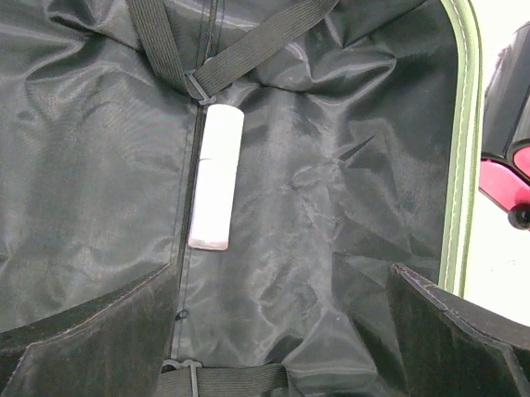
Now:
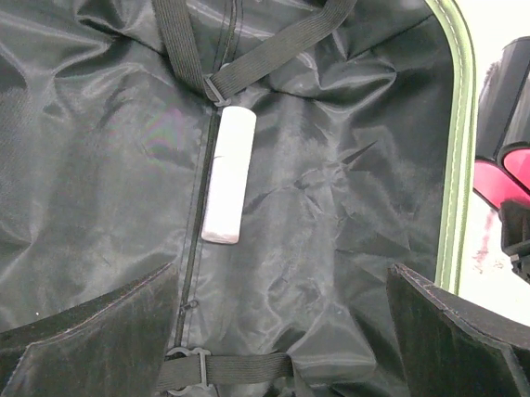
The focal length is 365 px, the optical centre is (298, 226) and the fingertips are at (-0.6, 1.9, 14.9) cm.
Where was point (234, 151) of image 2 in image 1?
[222, 151]
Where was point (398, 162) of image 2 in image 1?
[399, 158]
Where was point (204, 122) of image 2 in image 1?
[189, 122]
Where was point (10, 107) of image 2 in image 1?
out of view
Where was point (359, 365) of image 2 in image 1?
[359, 374]
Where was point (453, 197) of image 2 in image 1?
[457, 196]
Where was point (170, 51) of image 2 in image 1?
[146, 47]
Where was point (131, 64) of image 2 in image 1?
[106, 63]
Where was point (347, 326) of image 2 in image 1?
[346, 333]
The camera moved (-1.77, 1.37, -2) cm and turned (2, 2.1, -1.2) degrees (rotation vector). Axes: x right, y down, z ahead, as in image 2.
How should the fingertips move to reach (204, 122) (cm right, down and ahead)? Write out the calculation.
Same point in image 1: (189, 122)
Lens distortion: small
Corrected for the turn = (189, 122) rotated by (-2, -2.1, 1.2) degrees = (177, 132)
Disparity in x = 177 - 204 = -27 px
Pixels from centre = 177 - 298 = -121 px
Depth = (focal length * move right - pixels from centre * move ahead) / disparity = (365 * (-1.77) - (-121) * (-2)) / (-27) = (-646.05 - 242) / (-27) = -888.05 / (-27) = 32.9 cm
Right of the camera = (x - centre x) * depth / focal length = (204 - 298) * 32.9 / 365 = -8.5 cm
Down from the camera = (y - centre y) * depth / focal length = (122 - 226) * 32.9 / 365 = -9.4 cm
From the fingertips = (right, down, depth) - fingertips = (-8.5, -9.4, 32.9) - (-0.6, 1.9, 14.9) = (-7.9, -11.3, 18.0) cm
Between the fingers? no
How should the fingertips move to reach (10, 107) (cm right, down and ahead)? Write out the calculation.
Same point in image 1: out of view, so can't triangulate
Estimated depth ≈ 25.5 cm
Right of the camera ≈ -20.4 cm
Down from the camera ≈ -8.4 cm
From the fingertips = (right, down, depth) - fingertips = (-20.4, -8.4, 25.5) - (-0.6, 1.9, 14.9) = (-19.8, -10.3, 10.6) cm
Between the fingers? no
